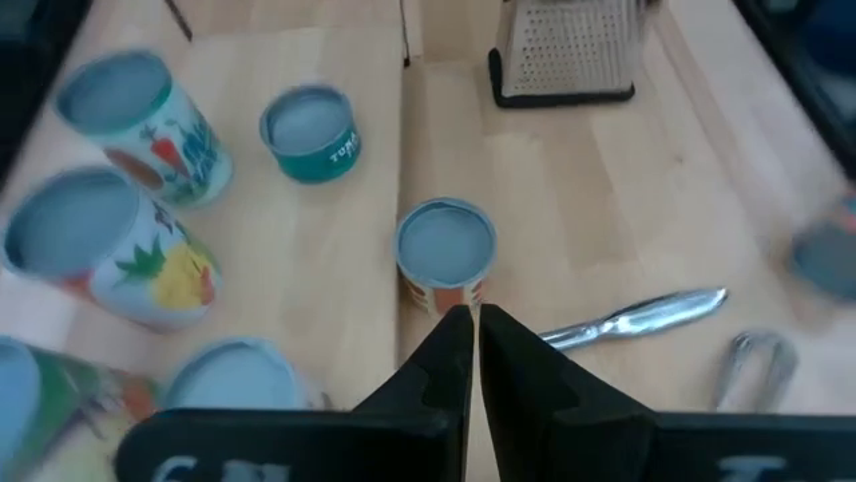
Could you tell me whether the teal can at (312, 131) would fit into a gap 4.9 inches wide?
yes
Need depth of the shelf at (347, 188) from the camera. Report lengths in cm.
I'd estimate 30.8 centimetres.
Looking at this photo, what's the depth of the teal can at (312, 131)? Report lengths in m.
The depth is 0.299 metres.
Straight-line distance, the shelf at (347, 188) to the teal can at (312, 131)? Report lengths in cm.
It's about 4.5 centimetres.
